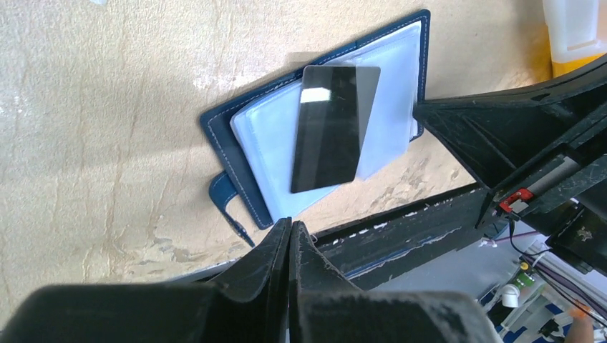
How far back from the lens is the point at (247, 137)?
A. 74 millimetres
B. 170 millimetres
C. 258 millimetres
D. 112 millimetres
B
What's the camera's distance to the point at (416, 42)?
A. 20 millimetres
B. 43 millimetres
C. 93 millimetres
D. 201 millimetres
D
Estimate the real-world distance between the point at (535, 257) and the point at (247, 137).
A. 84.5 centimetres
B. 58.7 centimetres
A
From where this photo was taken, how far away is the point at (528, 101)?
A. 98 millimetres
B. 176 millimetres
B
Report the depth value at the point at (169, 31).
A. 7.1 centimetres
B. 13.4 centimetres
B
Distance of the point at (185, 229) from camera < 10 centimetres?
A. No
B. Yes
A
